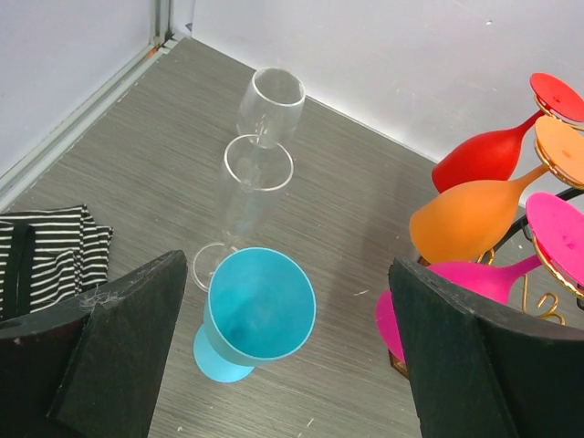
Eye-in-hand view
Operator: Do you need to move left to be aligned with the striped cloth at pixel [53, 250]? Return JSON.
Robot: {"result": true}
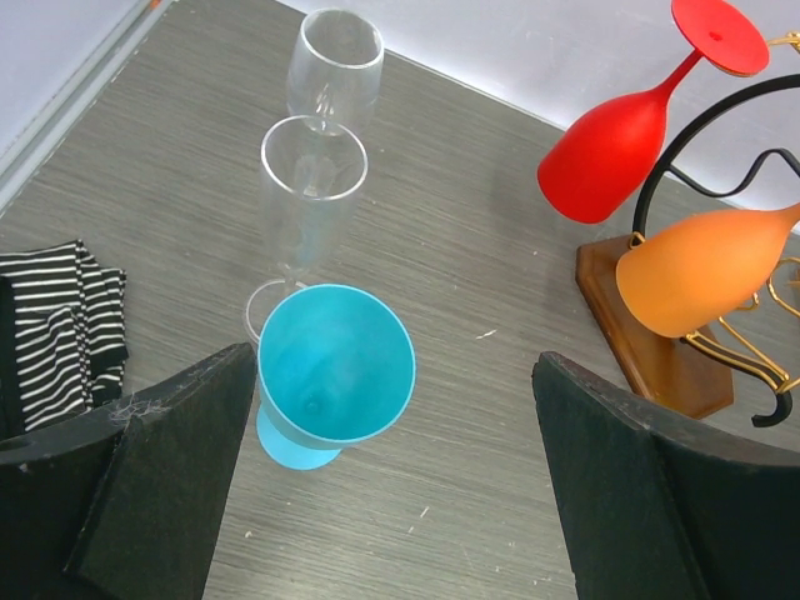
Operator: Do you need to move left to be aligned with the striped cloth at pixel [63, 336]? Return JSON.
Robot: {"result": true}
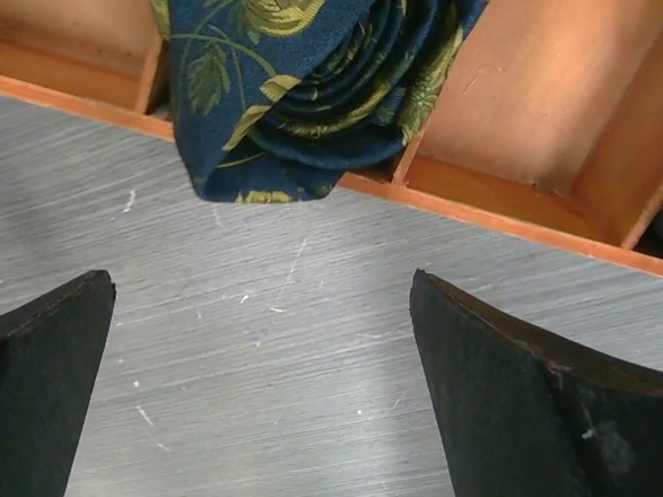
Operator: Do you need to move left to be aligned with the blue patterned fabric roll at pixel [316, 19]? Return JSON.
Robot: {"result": false}
